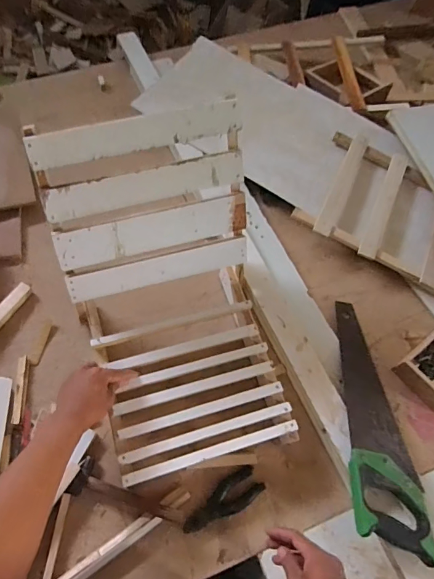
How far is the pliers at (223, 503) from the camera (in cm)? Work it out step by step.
Edge pixels: (185, 533), (258, 482)
Physical size across the line of sight: about 14.5 cm
Size in pixels = sqrt((258 - 185)^2 + (533 - 482)^2) = 89 px
Focal length: about 400 px
Distance from the camera = focal length * physical size / size in pixels = 400 * 14.5 / 89 = 65.2 cm
